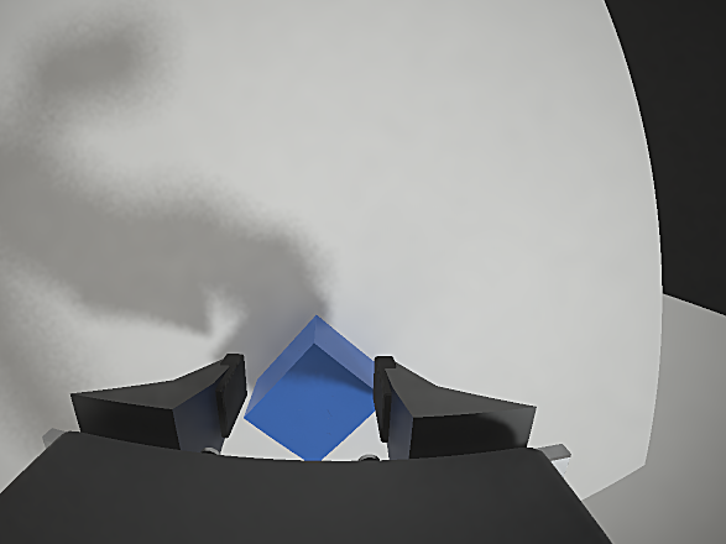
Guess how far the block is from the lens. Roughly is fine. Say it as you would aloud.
Fourteen centimetres.
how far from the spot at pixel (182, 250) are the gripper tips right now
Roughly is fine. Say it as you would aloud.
Eight centimetres.
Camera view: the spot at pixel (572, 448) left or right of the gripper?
Right.
